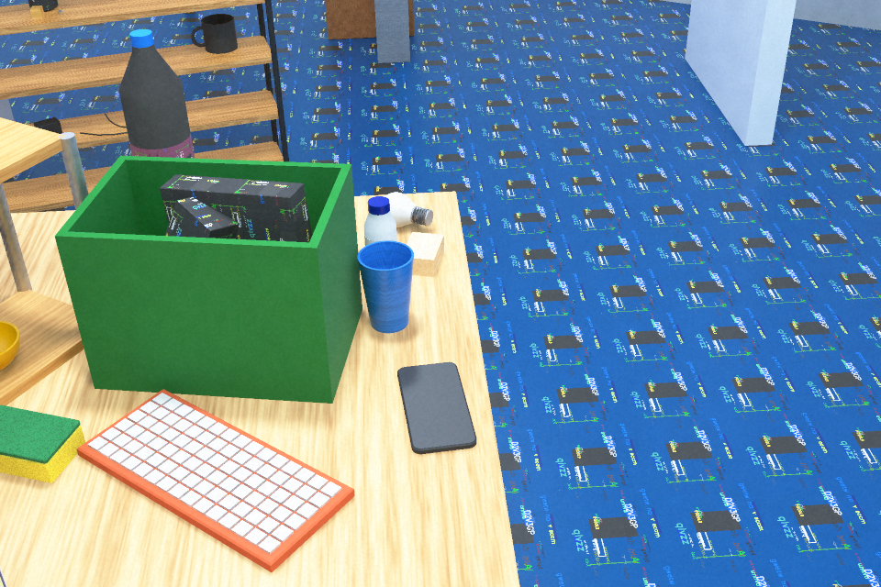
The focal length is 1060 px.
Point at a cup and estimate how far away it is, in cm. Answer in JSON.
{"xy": [387, 283], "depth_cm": 133.6}
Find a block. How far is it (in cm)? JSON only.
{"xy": [426, 252], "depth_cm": 150.0}
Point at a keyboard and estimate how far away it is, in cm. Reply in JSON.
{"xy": [217, 478], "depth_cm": 114.7}
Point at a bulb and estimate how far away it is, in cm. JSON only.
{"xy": [407, 211], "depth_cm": 158.3}
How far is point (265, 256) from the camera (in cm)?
116.4
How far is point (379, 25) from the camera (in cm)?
369.8
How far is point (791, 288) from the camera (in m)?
2.541
